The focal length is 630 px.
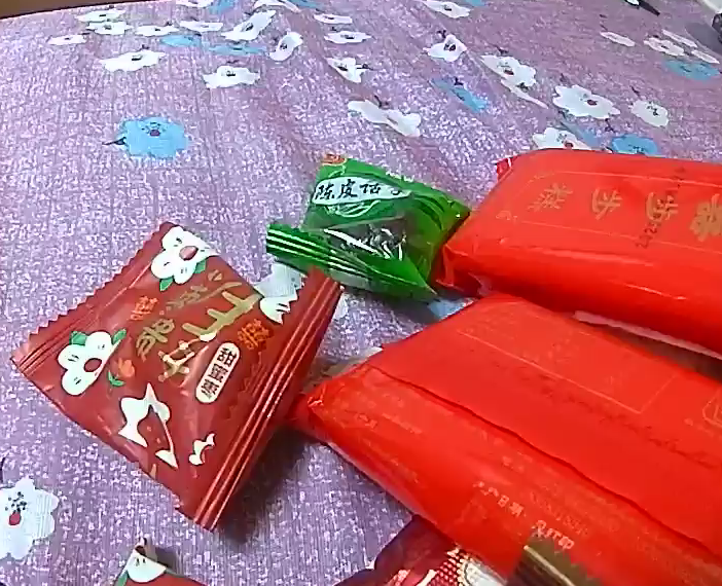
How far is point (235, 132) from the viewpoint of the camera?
0.691 ft

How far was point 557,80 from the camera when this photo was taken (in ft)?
0.86

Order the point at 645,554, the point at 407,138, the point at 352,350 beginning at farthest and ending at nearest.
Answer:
the point at 407,138, the point at 352,350, the point at 645,554

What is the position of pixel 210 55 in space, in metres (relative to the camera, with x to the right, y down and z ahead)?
(-0.061, -0.104, 0.255)

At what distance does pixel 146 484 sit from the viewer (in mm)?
118

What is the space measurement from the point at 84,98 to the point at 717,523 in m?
0.24

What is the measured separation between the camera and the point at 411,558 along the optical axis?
0.10 metres

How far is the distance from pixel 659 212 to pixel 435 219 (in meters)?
0.06

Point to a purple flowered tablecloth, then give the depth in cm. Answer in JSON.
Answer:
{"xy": [6, 216], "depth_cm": 17.4}

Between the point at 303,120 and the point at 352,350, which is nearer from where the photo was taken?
the point at 352,350

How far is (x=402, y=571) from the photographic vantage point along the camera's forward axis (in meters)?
0.10

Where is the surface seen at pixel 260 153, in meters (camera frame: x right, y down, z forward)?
(-0.031, -0.046, 0.201)

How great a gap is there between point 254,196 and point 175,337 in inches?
2.78

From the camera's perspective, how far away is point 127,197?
182 millimetres

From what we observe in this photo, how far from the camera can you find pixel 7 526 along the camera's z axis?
0.348 feet

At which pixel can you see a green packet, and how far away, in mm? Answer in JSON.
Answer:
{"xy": [368, 227], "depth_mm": 158}

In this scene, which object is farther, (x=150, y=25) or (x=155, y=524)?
(x=150, y=25)

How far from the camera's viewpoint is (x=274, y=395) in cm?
11.8

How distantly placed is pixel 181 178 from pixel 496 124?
0.377 feet
